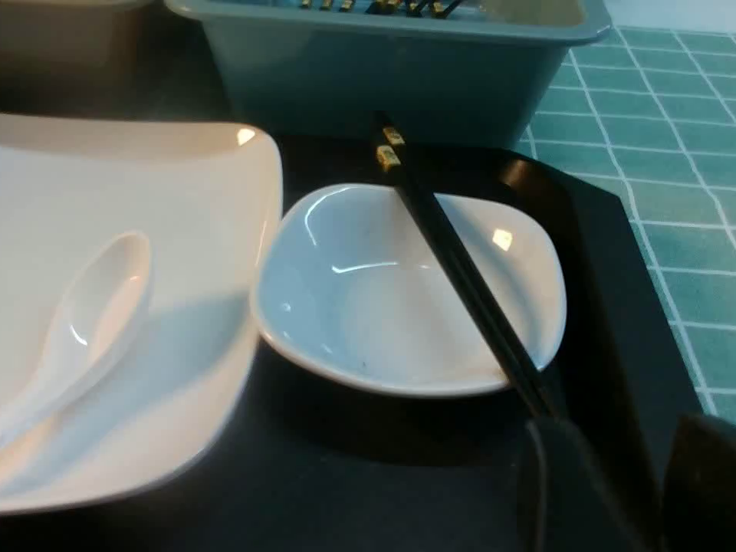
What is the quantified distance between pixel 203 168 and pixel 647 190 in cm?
25.2

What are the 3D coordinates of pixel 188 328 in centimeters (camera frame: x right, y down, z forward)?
(-7.5, 2.2, 29.1)

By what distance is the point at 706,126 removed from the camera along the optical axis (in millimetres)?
467

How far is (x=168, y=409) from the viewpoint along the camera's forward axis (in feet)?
0.836

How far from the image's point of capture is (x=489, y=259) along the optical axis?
308mm

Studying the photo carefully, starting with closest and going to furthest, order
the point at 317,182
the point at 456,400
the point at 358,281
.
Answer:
1. the point at 456,400
2. the point at 358,281
3. the point at 317,182

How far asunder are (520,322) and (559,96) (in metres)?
0.273

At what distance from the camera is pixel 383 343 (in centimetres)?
29.4

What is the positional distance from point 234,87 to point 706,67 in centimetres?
37.2

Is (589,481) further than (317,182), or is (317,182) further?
(317,182)

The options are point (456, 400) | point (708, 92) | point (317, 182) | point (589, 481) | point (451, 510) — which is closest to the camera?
point (589, 481)

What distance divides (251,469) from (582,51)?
0.449 m

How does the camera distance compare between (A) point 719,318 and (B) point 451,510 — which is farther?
(A) point 719,318

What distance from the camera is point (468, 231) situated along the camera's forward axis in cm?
31.6

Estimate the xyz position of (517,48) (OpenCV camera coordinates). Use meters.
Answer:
(0.074, -0.113, 0.348)

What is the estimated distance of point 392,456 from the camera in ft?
0.839

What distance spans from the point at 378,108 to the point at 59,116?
0.187 metres

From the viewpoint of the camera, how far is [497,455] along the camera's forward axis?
259 millimetres

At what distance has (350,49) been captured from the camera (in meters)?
0.356

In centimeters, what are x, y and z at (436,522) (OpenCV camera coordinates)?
(2.3, 8.4, 23.7)

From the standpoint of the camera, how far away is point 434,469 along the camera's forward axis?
25.3cm

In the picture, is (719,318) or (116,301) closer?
(116,301)

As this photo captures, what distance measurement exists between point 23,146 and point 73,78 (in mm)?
47
